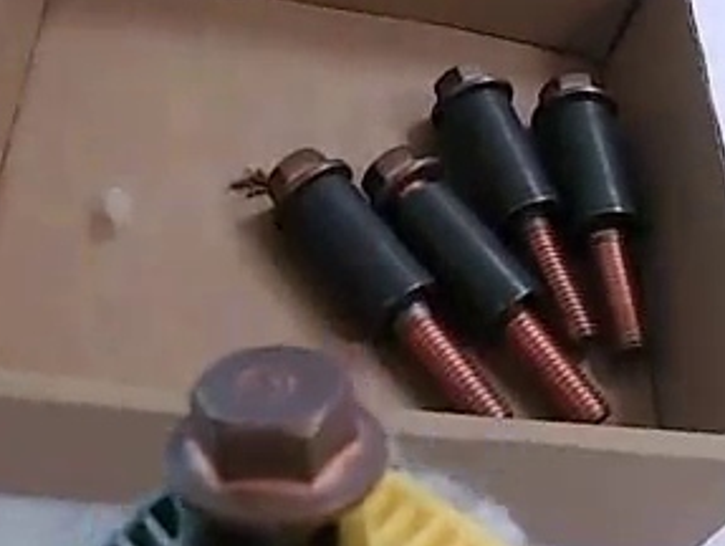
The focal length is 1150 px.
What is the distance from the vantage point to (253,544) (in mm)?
110

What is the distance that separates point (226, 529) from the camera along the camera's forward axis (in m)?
0.11

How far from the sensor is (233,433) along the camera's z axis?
0.11 m

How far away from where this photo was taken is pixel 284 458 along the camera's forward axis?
108 mm

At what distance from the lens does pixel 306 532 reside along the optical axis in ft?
0.35

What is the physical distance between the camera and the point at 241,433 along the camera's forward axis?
0.352ft

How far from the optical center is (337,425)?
11.1cm

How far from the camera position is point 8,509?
8.90 inches

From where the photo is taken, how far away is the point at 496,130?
29.0cm
